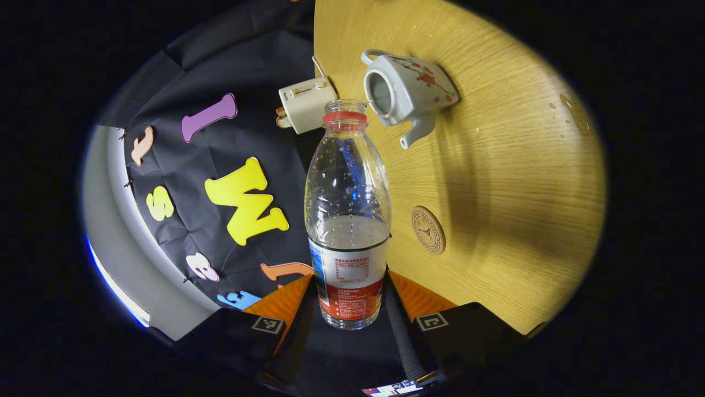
Input: The bottle seen at 347,220 width? Tell me briefly.
Output: About 5.3 cm across.
Input: How far back from the lens is the bottle seen at 347,220? Tell me briefly.
Output: I'd estimate 9.6 cm.
Input: Need to know the nearer one: the coaster seen at 428,229 or the toaster seen at 306,102. Tell me briefly.
Output: The coaster is closer.
